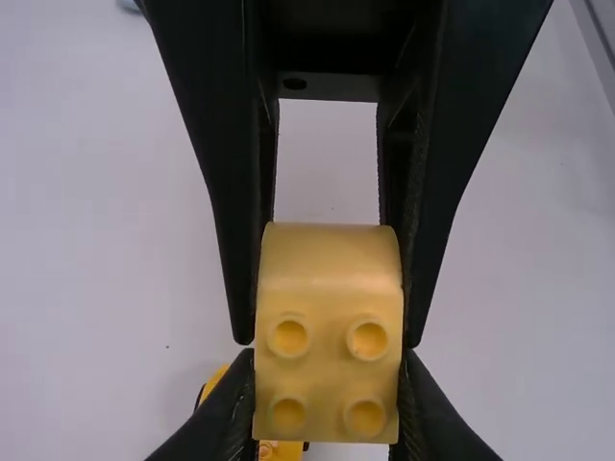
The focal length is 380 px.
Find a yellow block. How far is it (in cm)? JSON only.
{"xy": [329, 289], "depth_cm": 8.0}
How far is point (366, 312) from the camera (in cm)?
8.0
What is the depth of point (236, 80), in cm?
6.7
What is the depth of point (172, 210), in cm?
28.2
